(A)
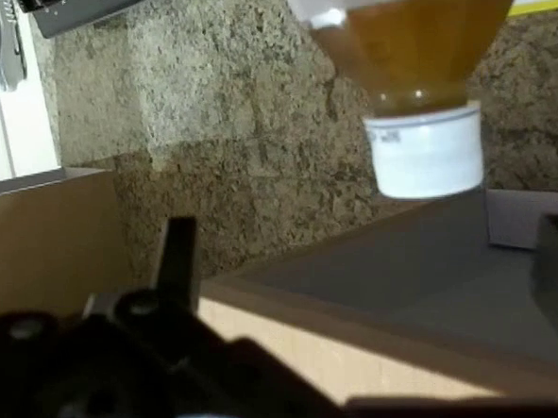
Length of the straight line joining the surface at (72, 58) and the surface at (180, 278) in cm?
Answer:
My estimate is 119.8 centimetres.
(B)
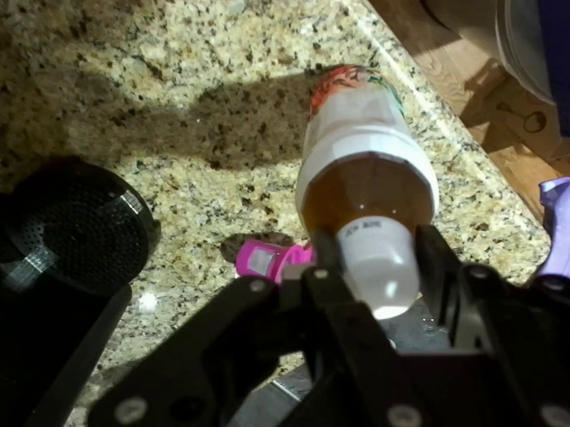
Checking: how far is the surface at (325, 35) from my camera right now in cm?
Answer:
30.9 centimetres.
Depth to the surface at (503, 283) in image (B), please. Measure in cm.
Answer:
Somewhere near 12.2 centimetres.
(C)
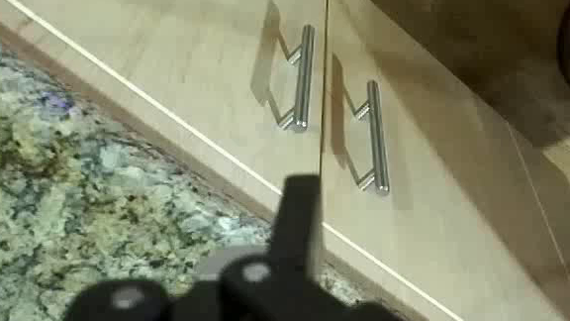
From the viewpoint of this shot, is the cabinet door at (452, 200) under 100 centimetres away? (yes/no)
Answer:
Yes
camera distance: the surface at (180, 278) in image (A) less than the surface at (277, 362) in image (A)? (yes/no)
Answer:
No
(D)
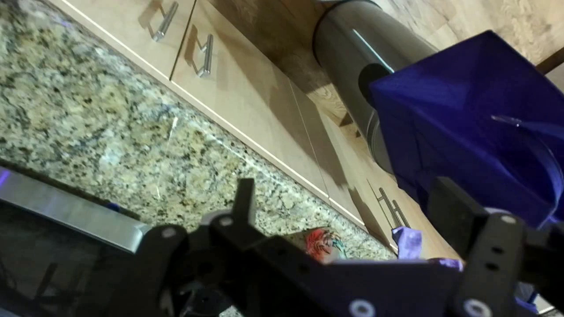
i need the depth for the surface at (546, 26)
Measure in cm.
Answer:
Maybe 134.6 centimetres.
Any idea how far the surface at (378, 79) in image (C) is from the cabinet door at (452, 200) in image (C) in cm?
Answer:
About 20.6 centimetres, straight-line.
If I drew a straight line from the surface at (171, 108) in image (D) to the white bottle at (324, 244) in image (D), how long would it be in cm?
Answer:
Roughly 34.0 centimetres in a straight line.
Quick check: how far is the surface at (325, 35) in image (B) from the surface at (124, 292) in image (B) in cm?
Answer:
Around 30.0 centimetres, point to point.
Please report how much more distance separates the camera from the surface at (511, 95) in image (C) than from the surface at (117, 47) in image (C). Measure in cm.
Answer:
The gap is 80.1 centimetres.
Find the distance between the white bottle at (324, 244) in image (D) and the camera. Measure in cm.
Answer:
Somewhere near 56.5 centimetres.
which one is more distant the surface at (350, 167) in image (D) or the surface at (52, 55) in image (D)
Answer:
The surface at (350, 167) in image (D) sits farther back.
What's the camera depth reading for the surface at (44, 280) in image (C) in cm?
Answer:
It's roughly 43.9 centimetres from the lens.
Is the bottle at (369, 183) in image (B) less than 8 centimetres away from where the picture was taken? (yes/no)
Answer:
No
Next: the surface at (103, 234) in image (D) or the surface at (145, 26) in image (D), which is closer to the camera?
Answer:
The surface at (103, 234) in image (D), it seems.
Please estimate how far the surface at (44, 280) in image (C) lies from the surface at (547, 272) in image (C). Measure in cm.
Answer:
60.5 centimetres
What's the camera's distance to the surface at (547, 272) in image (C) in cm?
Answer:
Around 83.9 centimetres.
